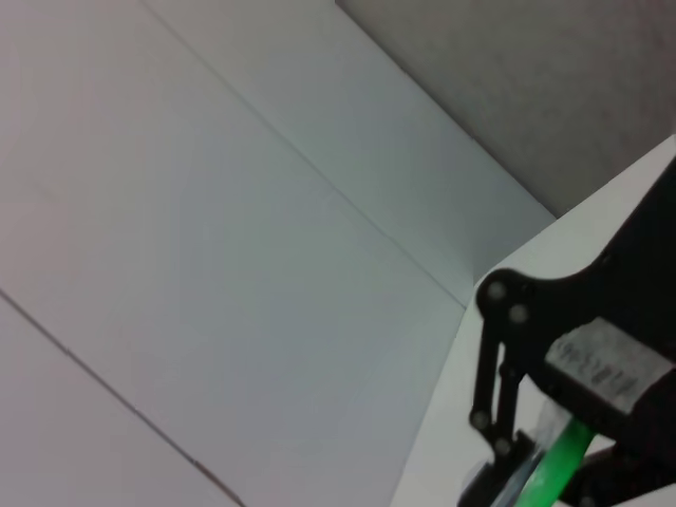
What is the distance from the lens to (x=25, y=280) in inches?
17.85

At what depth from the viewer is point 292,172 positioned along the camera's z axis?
0.653m

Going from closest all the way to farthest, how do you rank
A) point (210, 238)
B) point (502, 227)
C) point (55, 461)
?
point (55, 461)
point (210, 238)
point (502, 227)

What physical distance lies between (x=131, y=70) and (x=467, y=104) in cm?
42.0

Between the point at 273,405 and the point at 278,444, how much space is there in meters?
0.031

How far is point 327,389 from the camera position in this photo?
1.850 feet

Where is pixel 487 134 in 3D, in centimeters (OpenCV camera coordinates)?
(20.2, -15.7, 83.5)

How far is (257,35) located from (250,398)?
40.8cm

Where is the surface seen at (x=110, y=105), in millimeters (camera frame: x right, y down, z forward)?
(-193, -132, 567)

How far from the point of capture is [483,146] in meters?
0.853

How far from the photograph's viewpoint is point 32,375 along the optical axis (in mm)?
428

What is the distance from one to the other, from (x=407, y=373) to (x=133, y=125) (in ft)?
1.119

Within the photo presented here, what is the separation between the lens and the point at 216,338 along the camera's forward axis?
524 mm

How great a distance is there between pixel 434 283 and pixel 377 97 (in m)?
0.246

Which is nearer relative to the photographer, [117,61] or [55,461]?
[55,461]

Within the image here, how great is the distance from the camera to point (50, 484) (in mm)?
402

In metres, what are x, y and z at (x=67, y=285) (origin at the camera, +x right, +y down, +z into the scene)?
(-0.192, 0.021, 0.471)

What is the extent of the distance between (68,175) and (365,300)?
291mm

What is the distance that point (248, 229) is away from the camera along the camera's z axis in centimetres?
59.1

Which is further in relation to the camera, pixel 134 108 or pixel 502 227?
pixel 502 227

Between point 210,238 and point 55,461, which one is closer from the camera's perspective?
point 55,461

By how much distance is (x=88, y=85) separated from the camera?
0.563 meters

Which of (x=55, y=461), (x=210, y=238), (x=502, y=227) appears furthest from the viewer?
(x=502, y=227)
